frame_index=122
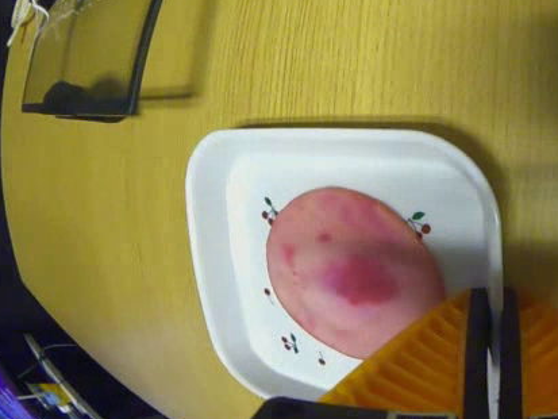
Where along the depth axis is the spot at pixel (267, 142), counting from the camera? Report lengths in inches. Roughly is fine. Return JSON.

{"result_in": 7}

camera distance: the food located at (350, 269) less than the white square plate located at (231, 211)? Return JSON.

{"result": true}

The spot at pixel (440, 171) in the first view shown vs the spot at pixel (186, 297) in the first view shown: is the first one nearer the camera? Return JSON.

{"result": true}

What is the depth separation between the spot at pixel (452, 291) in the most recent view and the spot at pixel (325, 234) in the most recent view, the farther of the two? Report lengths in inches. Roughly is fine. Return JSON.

{"result_in": 1}

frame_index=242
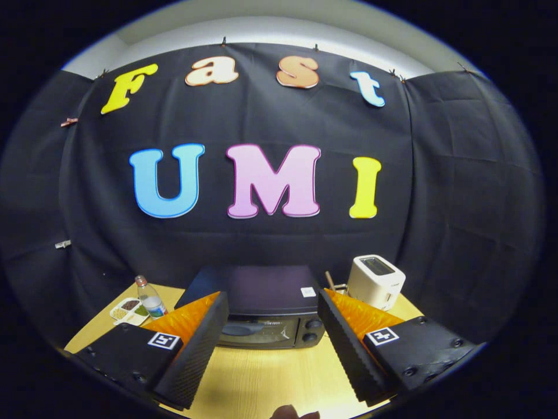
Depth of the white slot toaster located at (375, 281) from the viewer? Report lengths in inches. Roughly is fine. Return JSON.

{"result_in": 19}

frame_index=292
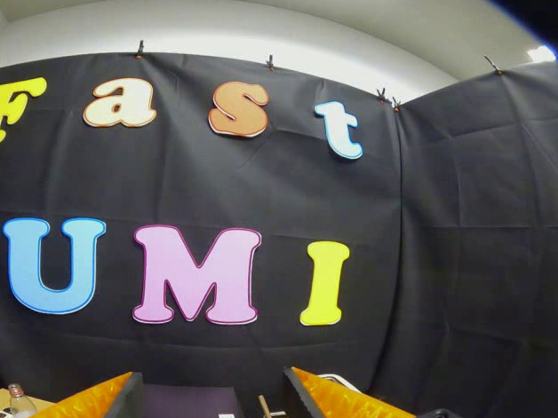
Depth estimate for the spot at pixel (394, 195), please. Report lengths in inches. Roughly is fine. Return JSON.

{"result_in": 44}

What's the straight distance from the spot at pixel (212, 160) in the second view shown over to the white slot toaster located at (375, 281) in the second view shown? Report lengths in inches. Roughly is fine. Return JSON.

{"result_in": 31}

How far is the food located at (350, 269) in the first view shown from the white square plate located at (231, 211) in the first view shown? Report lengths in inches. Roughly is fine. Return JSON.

{"result_in": 3}

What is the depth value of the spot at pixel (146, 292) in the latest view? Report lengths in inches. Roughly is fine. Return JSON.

{"result_in": 28}

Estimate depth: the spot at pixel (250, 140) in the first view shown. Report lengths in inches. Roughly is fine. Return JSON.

{"result_in": 8}

